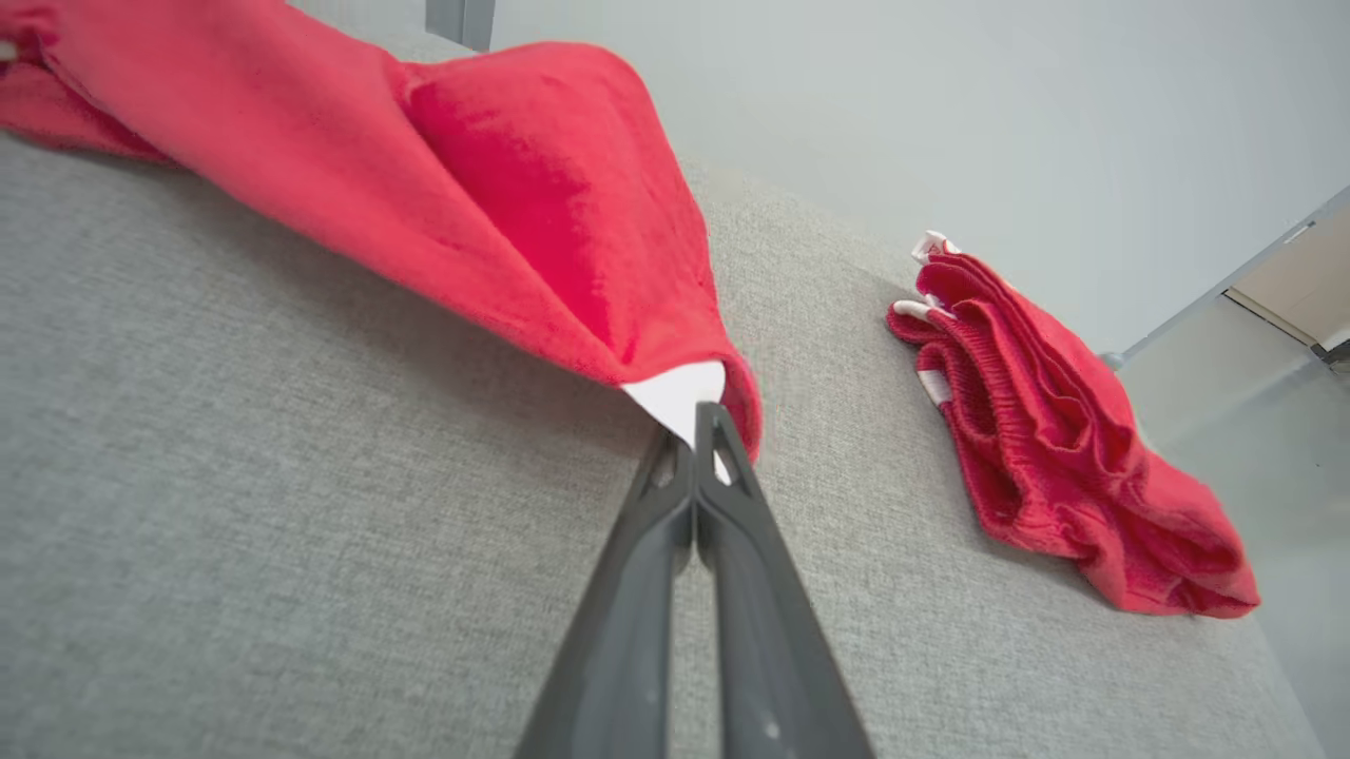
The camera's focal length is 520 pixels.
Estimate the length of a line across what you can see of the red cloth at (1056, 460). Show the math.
Real size ≈ 16.6 cm
Opposite edges: (931, 309), (1182, 612)
Apparent size = sqrt((1182 - 931)^2 + (612 - 309)^2) = 393 px
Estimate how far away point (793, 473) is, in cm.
17.3
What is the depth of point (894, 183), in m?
0.623
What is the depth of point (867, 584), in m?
0.159
